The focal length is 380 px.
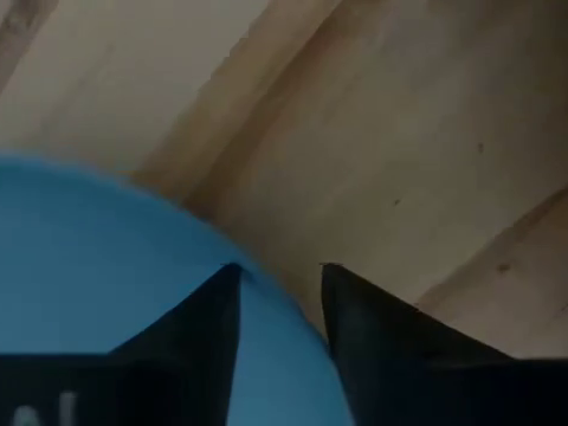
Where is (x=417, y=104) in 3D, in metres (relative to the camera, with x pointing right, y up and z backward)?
(0.034, 0.028, -0.103)

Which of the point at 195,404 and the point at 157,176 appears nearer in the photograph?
the point at 195,404

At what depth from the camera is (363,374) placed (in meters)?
0.078

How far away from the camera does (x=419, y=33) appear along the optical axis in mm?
98

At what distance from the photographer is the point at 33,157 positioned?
0.100 metres

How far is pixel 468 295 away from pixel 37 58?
13.9 cm

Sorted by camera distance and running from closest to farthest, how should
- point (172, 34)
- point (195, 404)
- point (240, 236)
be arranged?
point (195, 404)
point (172, 34)
point (240, 236)

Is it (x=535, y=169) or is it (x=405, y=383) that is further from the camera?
(x=535, y=169)

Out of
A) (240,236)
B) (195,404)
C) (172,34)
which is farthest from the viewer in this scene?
(240,236)

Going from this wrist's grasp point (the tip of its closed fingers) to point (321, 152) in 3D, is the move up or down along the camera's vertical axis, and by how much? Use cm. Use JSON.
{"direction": "up", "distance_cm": 3.7}

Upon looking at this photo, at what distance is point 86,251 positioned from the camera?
0.367 feet

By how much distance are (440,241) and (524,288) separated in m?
0.031

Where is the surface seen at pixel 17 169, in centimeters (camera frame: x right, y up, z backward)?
(-7.5, 1.2, -10.1)

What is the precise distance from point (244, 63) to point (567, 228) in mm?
102

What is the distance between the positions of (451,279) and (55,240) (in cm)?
12.1

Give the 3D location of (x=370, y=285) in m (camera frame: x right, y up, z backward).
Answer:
(0.020, -0.017, -0.090)

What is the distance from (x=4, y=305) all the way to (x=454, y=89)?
0.150 m

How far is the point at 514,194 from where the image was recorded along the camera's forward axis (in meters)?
0.112

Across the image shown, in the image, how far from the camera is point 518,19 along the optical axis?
3.84 inches

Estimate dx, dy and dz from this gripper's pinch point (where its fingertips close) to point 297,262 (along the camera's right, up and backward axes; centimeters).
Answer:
(0.3, 0.5, -0.7)

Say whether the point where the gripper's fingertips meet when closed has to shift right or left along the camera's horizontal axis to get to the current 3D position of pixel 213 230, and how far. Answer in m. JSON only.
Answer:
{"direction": "left", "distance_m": 0.021}

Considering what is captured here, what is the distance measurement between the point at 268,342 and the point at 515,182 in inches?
3.34

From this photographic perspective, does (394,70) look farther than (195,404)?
Yes

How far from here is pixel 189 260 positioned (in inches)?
4.40

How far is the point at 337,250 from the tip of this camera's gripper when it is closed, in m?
0.019

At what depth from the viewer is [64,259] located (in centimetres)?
11.3

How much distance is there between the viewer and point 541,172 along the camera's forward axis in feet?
0.361
